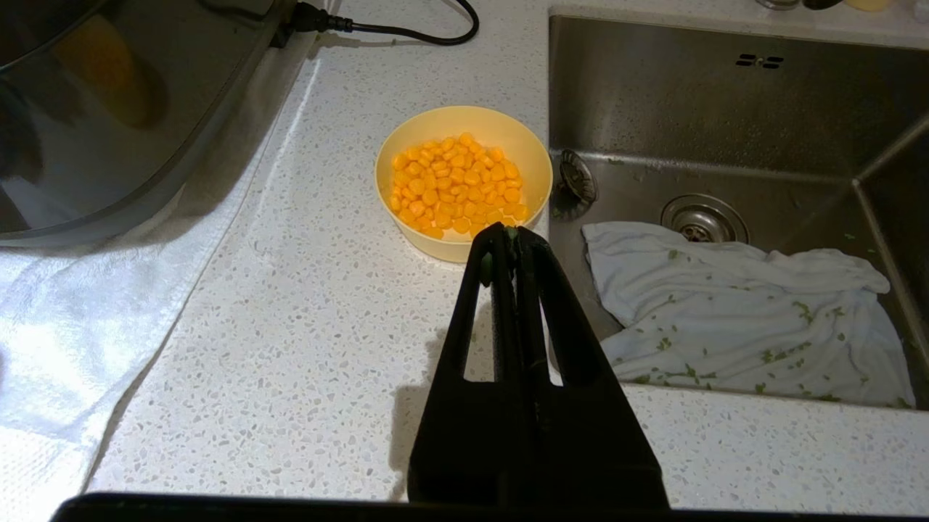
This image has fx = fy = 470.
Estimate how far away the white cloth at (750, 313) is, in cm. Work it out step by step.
Real span ≈ 36.1 cm
Edges: (601, 299), (893, 327)
Span in pixels = √((893 - 601)² + (327 - 299)²) = 293 px
Depth = focal length × real span / span in pixels = 470 × 36.1 / 293 = 57.9 cm
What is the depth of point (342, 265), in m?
0.360
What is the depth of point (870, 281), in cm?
57.4
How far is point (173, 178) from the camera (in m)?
0.300
